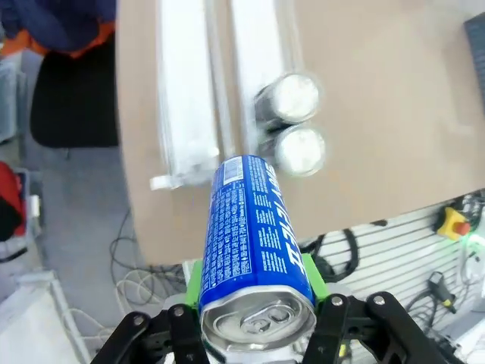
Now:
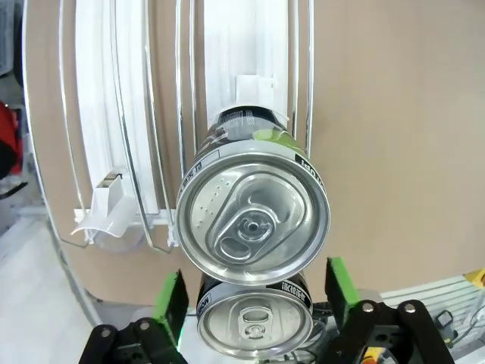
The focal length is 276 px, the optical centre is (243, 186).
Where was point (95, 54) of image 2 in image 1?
[176, 77]
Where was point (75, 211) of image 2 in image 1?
[152, 180]
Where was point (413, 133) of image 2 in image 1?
[352, 108]
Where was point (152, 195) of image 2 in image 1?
[213, 157]
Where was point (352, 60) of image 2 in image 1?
[310, 74]
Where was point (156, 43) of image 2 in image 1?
[212, 72]
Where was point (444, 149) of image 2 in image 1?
[374, 114]
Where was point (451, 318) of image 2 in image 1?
[442, 277]
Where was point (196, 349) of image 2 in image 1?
hidden
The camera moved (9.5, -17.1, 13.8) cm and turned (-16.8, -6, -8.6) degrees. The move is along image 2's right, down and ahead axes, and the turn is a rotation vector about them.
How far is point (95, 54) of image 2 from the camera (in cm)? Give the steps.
Same point in image 1: (176, 77)
Lens distortion: too large to triangulate
Depth ≈ 19.2 cm
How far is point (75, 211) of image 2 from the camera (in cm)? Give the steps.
Same point in image 1: (152, 180)
Lens distortion: too large to triangulate
Depth ≈ 25.9 cm
